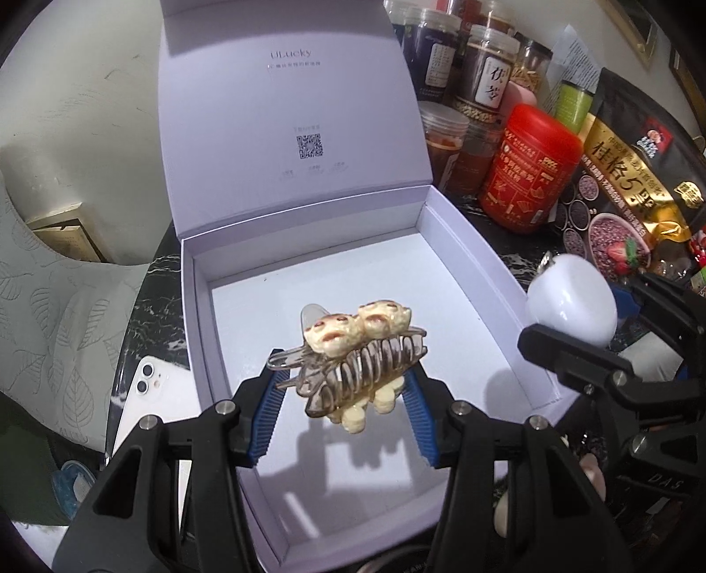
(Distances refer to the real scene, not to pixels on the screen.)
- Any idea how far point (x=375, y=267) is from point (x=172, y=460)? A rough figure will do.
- 21 cm
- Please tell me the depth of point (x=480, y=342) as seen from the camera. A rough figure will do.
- 20 cm
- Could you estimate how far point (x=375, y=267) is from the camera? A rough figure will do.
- 24 cm
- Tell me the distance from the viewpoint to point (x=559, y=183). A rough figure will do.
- 22 cm
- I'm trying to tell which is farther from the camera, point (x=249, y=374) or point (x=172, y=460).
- Point (x=249, y=374)
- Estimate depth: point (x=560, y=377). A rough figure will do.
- 8 cm
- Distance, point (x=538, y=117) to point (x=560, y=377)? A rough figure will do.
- 27 cm
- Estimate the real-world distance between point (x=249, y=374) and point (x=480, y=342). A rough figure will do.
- 19 cm
